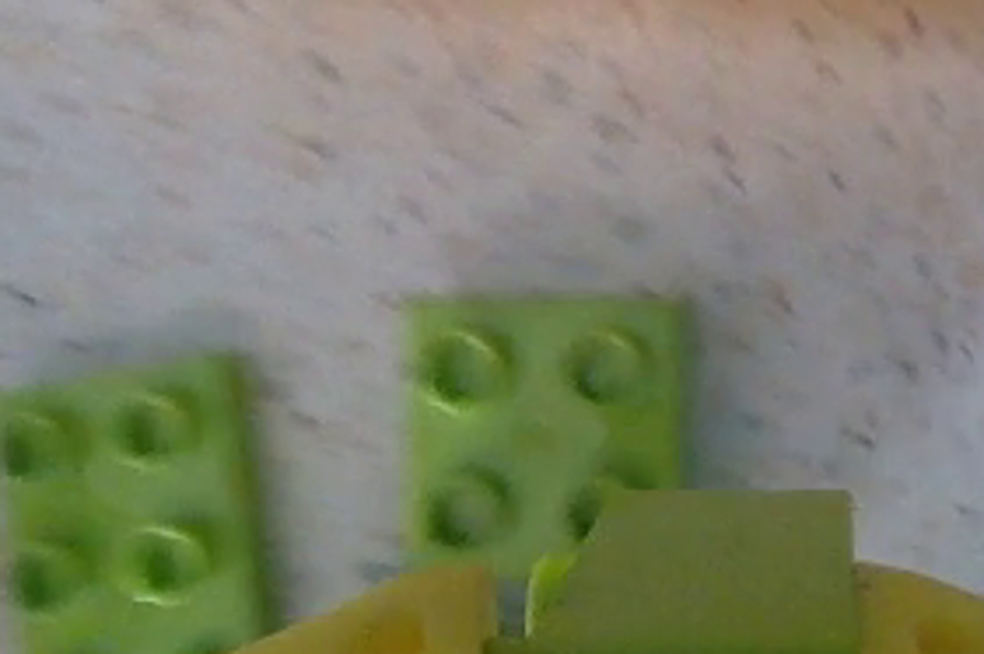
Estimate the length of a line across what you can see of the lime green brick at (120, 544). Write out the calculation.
Real span: about 3.0 cm
Endpoints: (11, 557), (258, 529)
Span in pixels = sqrt((258 - 11)^2 + (557 - 529)^2) = 249 px
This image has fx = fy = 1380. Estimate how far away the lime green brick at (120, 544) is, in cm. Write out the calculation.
Depth = focal length * real span / span in pixels = 1380 * 3.0 / 249 = 16.6 cm
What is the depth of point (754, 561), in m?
0.094
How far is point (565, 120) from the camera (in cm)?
17.6
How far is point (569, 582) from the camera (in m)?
0.091
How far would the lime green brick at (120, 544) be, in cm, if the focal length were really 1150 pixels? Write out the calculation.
Depth = focal length * real span / span in pixels = 1150 * 3.0 / 249 = 13.9 cm
